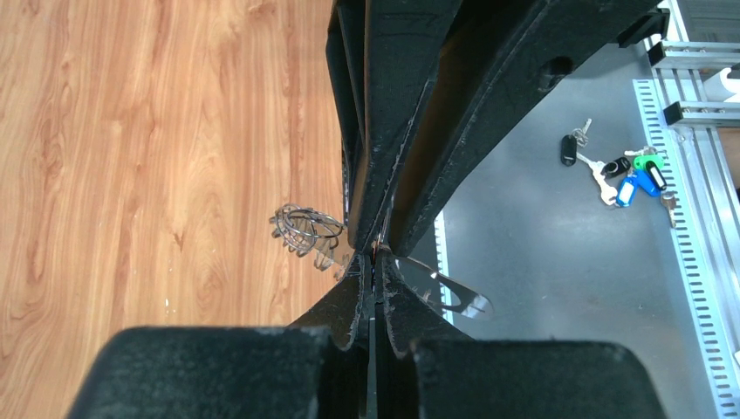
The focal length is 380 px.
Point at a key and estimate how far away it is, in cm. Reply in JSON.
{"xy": [597, 165], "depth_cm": 55.1}
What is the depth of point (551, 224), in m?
0.52
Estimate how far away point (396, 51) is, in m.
0.08
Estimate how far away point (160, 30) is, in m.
0.53
